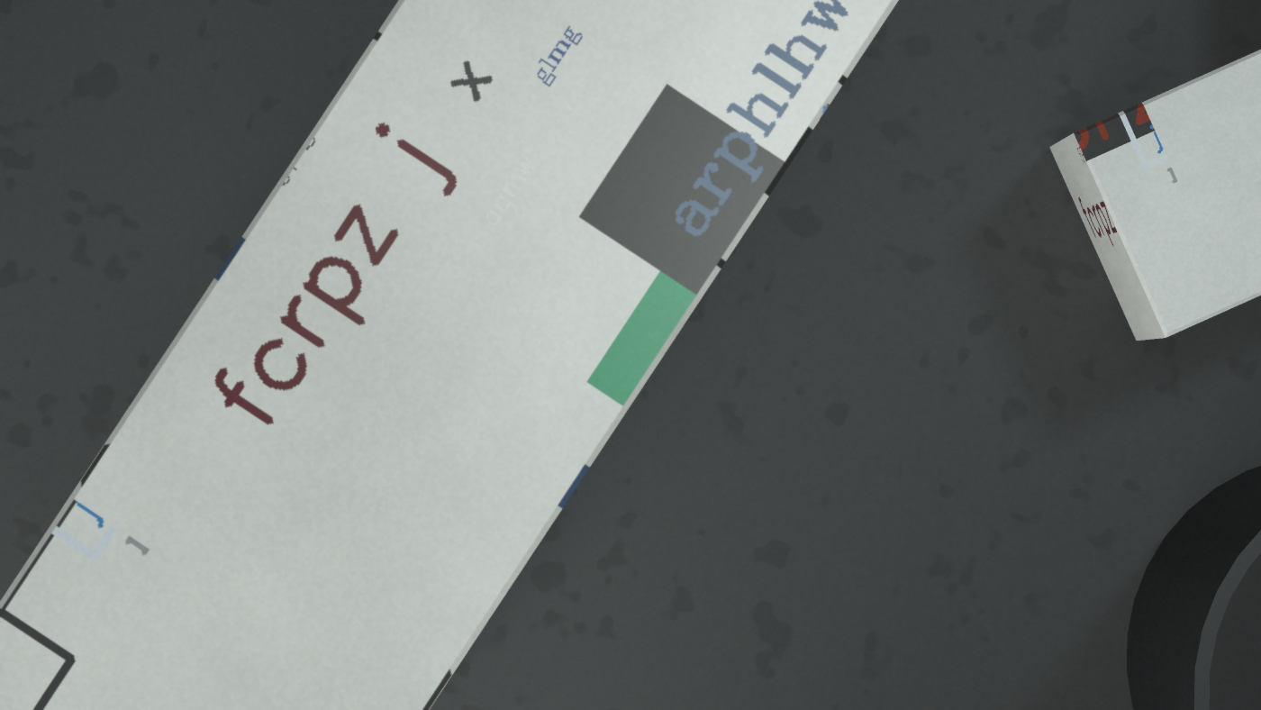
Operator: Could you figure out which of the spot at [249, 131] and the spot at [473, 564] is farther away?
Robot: The spot at [249, 131] is more distant.
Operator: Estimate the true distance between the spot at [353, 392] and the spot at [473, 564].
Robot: My estimate is 2.8 cm.
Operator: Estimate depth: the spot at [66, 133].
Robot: Roughly 72.9 cm.
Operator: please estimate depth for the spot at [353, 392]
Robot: 44.0 cm, roughly.
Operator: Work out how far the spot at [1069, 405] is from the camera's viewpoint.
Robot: Its depth is about 72.8 cm.
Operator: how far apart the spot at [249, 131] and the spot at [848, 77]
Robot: Somewhere around 13.6 cm.
